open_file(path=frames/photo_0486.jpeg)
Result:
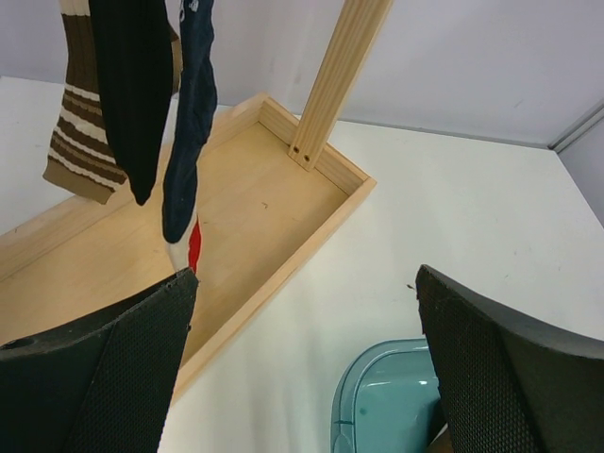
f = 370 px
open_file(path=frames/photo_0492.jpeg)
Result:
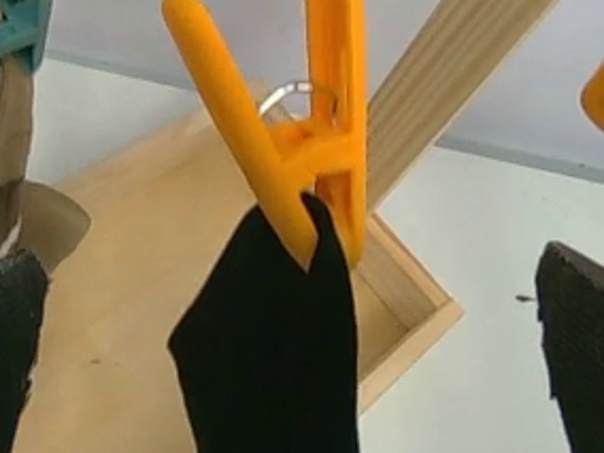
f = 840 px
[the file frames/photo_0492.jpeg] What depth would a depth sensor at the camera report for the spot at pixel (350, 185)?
~14.3 cm.

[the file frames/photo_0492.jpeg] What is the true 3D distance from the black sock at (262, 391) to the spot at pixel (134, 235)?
~44.0 cm.

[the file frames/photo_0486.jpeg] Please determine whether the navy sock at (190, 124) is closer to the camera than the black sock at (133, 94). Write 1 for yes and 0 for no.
1

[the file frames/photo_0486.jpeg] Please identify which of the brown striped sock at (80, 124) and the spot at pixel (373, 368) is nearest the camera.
The brown striped sock at (80, 124).

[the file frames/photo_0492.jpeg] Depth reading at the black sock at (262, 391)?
~16.8 cm.

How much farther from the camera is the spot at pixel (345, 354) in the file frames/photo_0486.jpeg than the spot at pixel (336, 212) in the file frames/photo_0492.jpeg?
31.8 cm.

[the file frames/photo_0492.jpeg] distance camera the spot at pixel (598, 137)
~78.7 cm.

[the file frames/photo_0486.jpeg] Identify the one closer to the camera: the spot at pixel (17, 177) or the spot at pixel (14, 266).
The spot at pixel (14, 266).

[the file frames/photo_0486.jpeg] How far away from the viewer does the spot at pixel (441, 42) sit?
~61.6 cm.

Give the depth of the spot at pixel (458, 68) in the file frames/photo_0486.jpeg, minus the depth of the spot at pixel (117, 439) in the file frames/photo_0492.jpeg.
14.4 cm.

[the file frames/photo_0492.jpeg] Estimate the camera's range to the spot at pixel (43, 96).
~62.4 cm.

